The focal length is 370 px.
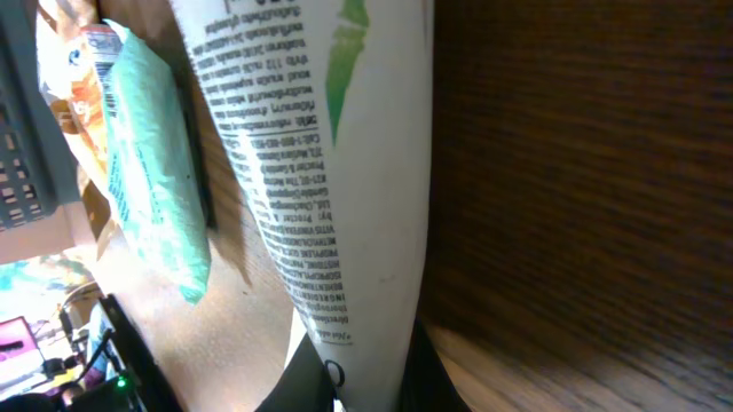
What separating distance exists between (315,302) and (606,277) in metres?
0.05

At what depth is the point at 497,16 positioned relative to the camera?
7.0cm

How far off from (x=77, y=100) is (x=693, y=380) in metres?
0.30

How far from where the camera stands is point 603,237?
2.63 inches

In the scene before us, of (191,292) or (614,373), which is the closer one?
(614,373)

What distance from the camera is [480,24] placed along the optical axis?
73 millimetres

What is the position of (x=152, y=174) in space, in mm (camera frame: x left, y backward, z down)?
(94, -166, -14)

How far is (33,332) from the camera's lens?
209.8 centimetres

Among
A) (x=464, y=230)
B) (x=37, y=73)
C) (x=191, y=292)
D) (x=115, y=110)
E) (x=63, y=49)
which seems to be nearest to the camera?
(x=464, y=230)

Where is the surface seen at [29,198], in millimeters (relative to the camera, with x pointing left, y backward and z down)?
(472, -520, -9)

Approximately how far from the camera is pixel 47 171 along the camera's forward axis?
525mm

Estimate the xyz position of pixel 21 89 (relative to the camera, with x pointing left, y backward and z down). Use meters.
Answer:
(0.448, -0.482, -0.151)

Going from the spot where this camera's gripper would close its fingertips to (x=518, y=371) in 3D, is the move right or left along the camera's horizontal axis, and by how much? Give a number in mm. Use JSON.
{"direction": "right", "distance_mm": 37}

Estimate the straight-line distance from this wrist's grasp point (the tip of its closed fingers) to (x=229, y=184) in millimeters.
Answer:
109

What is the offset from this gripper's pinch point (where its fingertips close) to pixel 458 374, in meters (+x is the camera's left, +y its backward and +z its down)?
(-0.026, -0.006, 0.011)

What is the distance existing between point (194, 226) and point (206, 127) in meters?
0.05

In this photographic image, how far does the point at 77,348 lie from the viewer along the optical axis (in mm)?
1996

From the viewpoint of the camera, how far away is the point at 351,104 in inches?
1.97

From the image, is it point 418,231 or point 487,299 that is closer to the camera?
point 418,231

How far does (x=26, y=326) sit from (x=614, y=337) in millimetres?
2890

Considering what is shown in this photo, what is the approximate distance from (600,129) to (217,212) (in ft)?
0.57

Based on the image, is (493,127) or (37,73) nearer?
(493,127)

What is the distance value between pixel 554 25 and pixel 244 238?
152 millimetres

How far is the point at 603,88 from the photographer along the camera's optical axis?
61 mm

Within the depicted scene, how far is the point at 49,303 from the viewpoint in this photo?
2271mm

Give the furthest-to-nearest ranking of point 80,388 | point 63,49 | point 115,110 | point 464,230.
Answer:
point 80,388
point 63,49
point 115,110
point 464,230

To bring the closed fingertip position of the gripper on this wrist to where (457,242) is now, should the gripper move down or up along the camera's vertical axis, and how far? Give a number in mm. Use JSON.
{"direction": "up", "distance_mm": 26}
